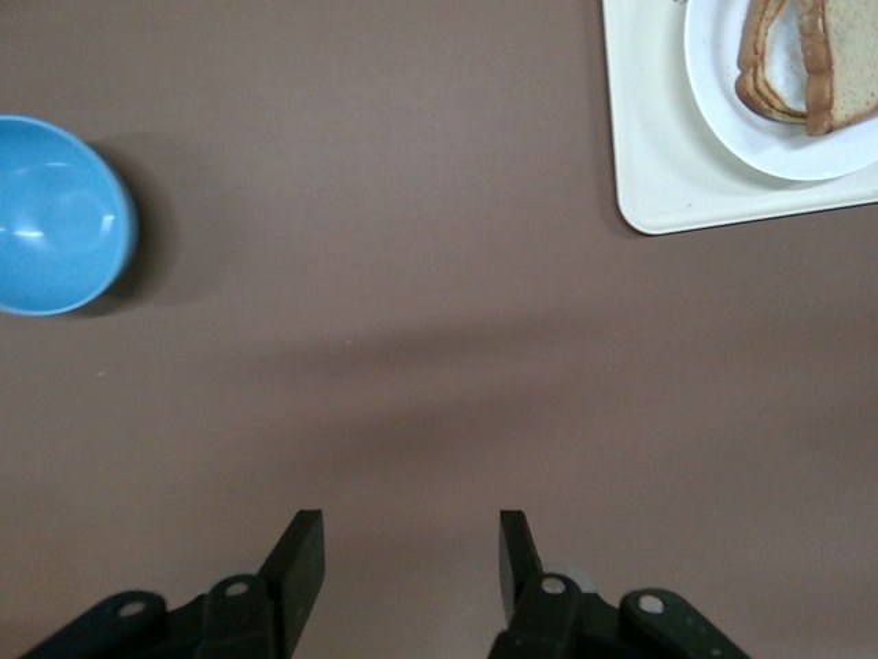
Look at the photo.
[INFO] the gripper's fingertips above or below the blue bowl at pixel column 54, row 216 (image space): Below.
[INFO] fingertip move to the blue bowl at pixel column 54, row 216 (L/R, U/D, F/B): 29 cm to the left, 13 cm up, 25 cm forward.
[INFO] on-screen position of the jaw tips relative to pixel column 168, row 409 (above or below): Below.
